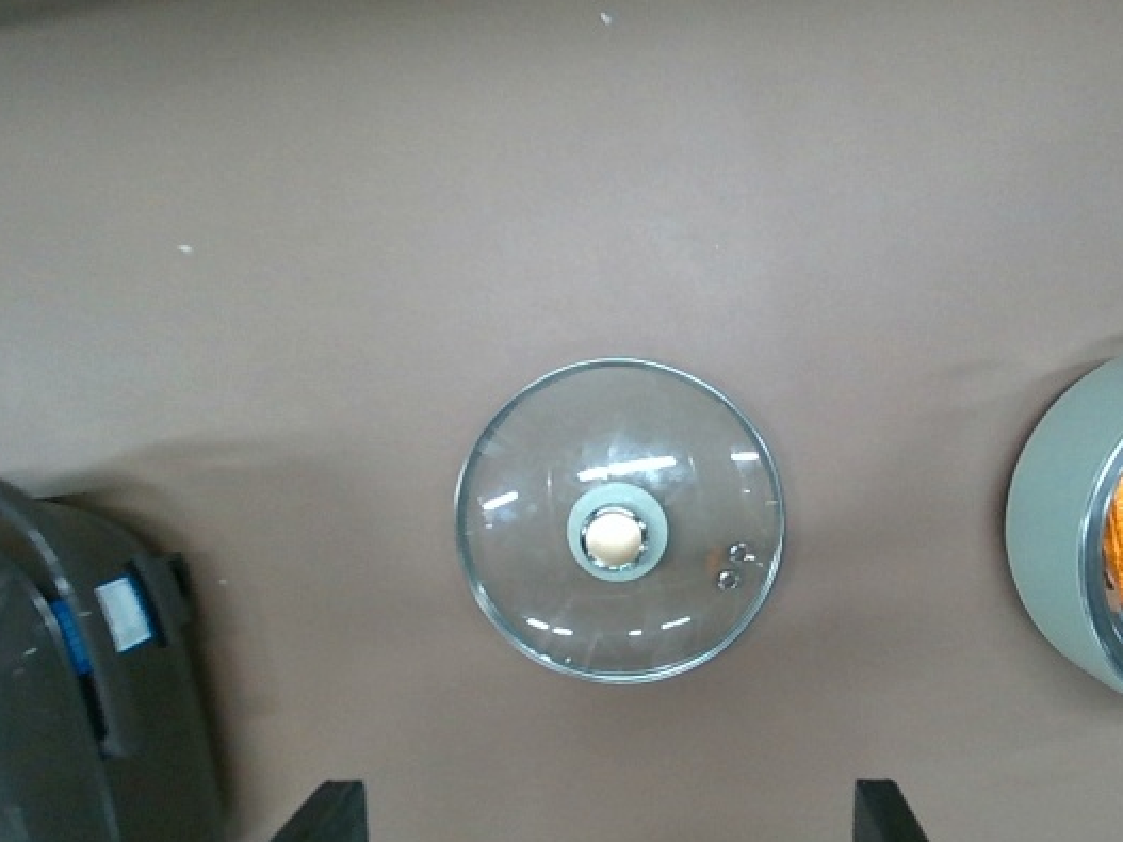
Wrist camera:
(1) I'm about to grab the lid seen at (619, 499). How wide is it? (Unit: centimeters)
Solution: 23.9 cm
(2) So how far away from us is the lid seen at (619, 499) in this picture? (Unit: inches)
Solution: 22.8 in
